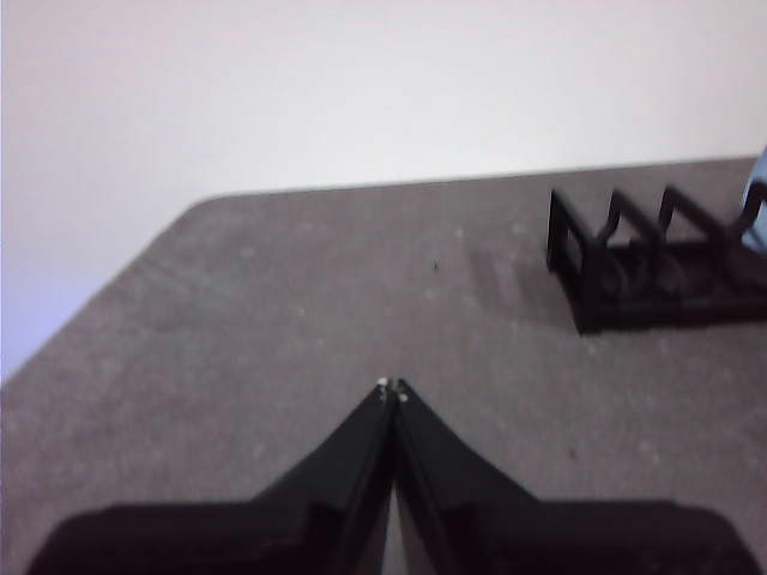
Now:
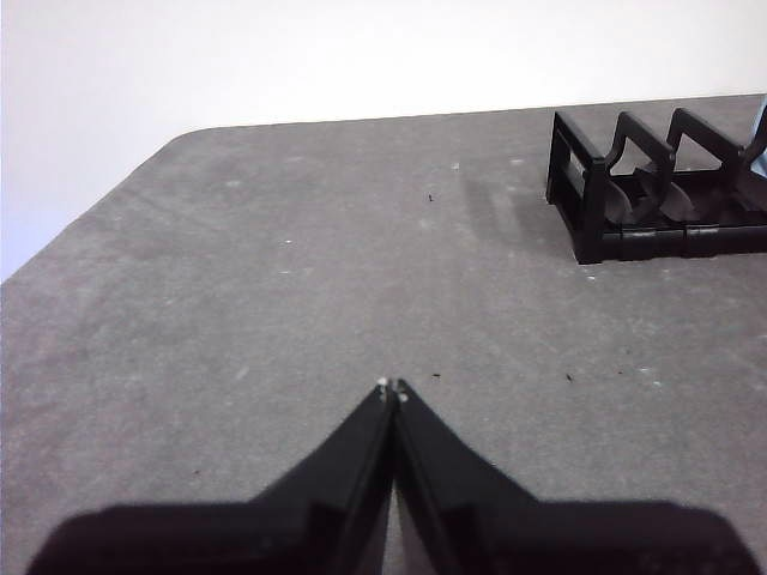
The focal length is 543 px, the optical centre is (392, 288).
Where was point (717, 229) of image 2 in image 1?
[709, 301]
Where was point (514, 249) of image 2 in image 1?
[517, 320]
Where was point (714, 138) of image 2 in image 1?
[703, 214]
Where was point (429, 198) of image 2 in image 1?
[435, 266]
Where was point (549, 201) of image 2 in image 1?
[549, 270]
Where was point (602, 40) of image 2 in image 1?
[596, 110]
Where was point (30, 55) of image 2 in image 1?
[56, 131]
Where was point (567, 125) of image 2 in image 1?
[563, 203]
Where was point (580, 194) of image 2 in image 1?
[578, 270]
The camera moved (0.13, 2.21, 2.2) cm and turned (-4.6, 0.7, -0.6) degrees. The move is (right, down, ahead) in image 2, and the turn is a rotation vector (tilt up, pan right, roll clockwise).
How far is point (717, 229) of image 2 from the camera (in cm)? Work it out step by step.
In image 1: (709, 301)
Lens distortion: small
Corrected for the turn = (709, 301) rotated by (4.6, -0.7, 0.6) degrees = (701, 261)
Disparity in y = 261 - 229 = 32 px
Pixels from centre = 261 - 288 = -27 px
Depth = (focal length · move down - pixels from centre · move ahead) / disparity = (543 · 2.21 - (-27) · 2.2) / 32 = (1200.03 - (-59.4)) / 32 = 1259.43 / 32 = 39.4 cm
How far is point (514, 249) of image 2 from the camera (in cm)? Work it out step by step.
In image 1: (517, 320)
Lens distortion: small
Corrected for the turn = (517, 320) rotated by (4.6, -0.7, 0.6) degrees = (510, 278)
Disparity in y = 278 - 249 = 29 px
Pixels from centre = 278 - 288 = -10 px
Depth = (focal length · move down - pixels from centre · move ahead) / disparity = (543 · 2.21 - (-10) · 2.2) / 29 = (1200.03 - (-22)) / 29 = 1222.03 / 29 = 42.1 cm
